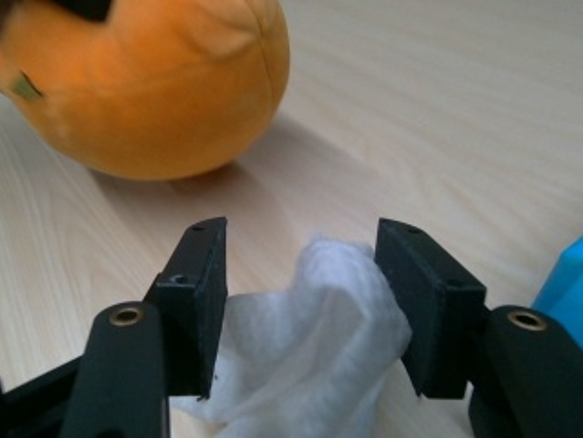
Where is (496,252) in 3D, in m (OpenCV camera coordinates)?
(0.100, 0.017, 0.201)

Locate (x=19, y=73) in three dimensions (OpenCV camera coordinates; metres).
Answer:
(-0.119, -0.064, 0.164)

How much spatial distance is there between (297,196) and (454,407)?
0.13 metres

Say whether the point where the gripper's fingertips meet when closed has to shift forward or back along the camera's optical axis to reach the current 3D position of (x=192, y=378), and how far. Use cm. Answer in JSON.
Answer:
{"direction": "back", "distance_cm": 3.8}

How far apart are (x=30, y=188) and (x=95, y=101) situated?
0.14 meters

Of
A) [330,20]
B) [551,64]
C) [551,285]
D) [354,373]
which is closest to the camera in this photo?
[354,373]

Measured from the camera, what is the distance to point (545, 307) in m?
0.14

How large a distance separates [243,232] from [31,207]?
143mm

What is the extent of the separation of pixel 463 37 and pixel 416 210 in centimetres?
23.1

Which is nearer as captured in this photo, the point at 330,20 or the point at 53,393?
the point at 53,393

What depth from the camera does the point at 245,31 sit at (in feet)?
0.53

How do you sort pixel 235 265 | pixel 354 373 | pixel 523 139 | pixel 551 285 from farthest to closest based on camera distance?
1. pixel 523 139
2. pixel 235 265
3. pixel 551 285
4. pixel 354 373

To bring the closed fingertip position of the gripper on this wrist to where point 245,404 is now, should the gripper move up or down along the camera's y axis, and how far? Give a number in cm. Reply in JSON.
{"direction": "down", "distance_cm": 4.5}

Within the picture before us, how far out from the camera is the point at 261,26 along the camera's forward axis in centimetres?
16.7

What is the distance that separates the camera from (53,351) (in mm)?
173

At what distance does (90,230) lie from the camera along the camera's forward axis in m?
0.23

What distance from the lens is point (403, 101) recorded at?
0.982 ft

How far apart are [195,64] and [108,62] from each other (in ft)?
0.12

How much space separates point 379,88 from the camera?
31.5 cm

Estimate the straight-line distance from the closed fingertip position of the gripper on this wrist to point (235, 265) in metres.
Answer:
0.10

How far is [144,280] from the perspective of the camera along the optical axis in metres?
0.20

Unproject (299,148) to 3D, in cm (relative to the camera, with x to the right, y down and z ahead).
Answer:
(0.5, -4.7, 26.8)

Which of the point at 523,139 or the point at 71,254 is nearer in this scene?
the point at 71,254

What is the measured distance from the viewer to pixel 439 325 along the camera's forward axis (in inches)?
2.91

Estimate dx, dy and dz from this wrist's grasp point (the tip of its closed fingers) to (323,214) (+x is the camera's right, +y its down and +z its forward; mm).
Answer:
(17, -9, 112)

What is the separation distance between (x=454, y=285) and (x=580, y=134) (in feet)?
0.82

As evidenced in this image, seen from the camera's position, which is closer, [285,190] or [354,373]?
[354,373]
